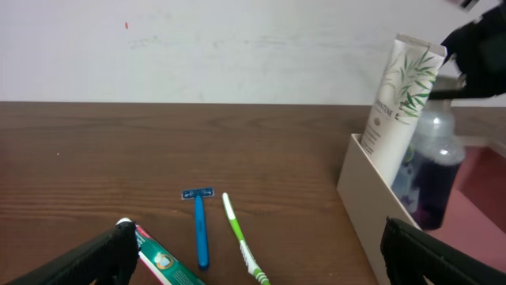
Closer to the TCP: the toothbrush @ (x=254, y=268) or the box @ (x=471, y=230)?
The toothbrush
